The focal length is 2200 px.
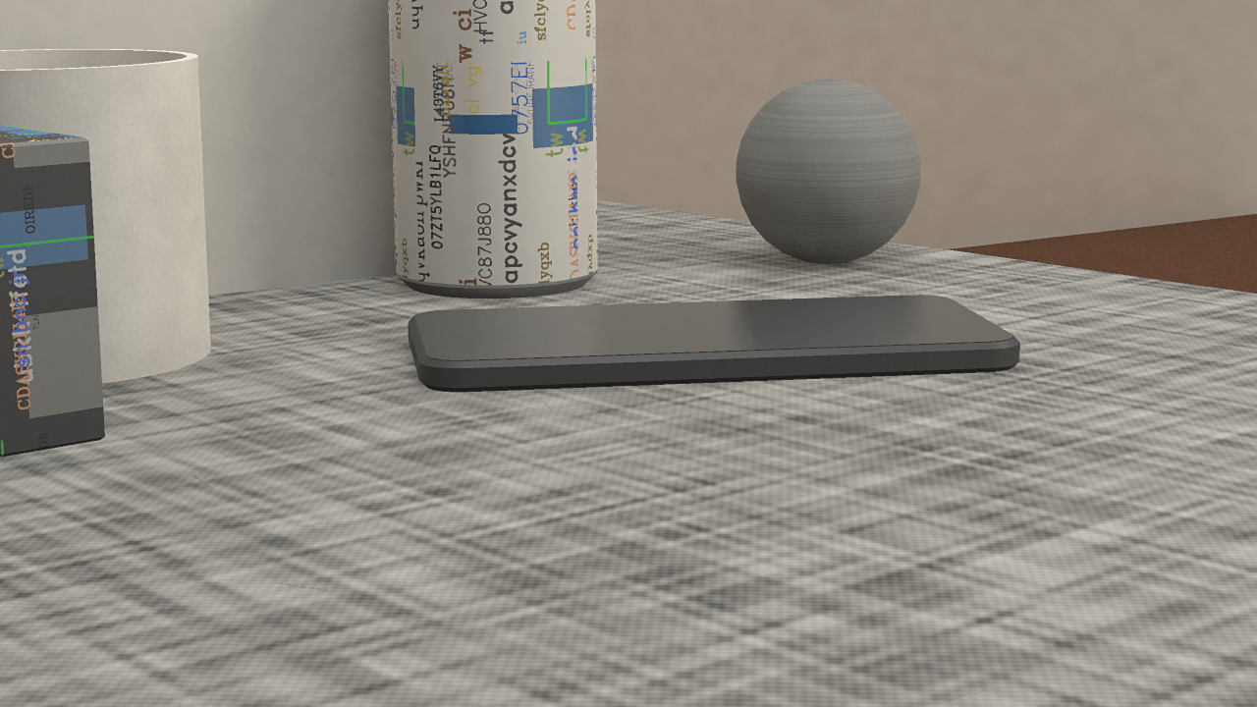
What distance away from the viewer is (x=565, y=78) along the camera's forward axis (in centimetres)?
68.7

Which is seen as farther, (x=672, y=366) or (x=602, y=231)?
(x=602, y=231)

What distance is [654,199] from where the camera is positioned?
4.580 m

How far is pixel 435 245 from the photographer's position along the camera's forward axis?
2.273 feet

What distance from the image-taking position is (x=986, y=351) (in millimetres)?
576

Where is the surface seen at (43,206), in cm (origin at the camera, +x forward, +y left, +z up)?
(49.2, 13.1, 3.3)

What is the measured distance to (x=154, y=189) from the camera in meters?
0.576

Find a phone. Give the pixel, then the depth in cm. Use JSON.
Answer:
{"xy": [704, 343], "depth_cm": 57.8}

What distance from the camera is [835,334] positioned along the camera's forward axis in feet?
1.933

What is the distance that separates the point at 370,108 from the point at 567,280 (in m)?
0.092

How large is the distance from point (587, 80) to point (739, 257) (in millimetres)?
107

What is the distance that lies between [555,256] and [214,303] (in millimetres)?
108

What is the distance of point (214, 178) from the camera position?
700mm

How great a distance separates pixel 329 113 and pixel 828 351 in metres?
0.224

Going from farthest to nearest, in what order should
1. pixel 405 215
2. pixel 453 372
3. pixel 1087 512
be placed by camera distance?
pixel 405 215 > pixel 453 372 > pixel 1087 512

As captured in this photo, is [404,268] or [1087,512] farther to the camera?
[404,268]

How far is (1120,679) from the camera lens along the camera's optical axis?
1.139 feet

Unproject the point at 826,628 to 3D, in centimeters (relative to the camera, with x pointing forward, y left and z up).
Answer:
(37.3, -3.4, -4.7)
